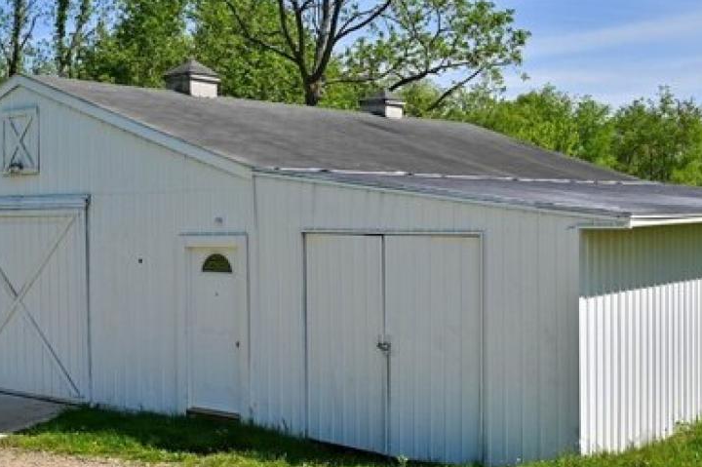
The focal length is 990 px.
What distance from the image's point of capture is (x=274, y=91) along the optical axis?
108 ft

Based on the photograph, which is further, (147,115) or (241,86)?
(241,86)

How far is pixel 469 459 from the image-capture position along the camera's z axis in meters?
9.50

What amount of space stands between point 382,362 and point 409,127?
10.1 m

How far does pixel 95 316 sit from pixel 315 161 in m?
3.57

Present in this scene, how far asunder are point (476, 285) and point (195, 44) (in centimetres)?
2767

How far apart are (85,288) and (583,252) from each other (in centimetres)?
706

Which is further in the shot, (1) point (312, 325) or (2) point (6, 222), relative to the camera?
(2) point (6, 222)

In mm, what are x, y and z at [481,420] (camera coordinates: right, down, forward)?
(1242, 1785, 9432)

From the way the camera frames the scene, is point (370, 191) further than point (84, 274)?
No

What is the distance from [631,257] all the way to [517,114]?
36696mm

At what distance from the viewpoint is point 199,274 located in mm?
11842

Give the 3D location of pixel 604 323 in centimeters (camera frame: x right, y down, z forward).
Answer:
(234, 82, 910)

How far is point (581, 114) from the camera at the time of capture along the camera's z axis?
2166 inches

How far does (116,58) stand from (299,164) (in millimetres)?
23738

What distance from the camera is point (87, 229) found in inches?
513

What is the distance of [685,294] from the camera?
10.6 meters

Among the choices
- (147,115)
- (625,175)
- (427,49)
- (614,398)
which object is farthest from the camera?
(427,49)

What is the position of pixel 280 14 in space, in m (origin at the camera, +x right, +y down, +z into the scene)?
(-2.36, -7.32, 32.94)

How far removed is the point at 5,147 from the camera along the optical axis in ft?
46.2

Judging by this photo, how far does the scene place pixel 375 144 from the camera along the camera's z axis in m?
15.8

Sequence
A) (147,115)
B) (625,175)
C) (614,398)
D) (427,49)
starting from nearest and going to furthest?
(614,398)
(147,115)
(625,175)
(427,49)

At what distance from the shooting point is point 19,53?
33.4 meters
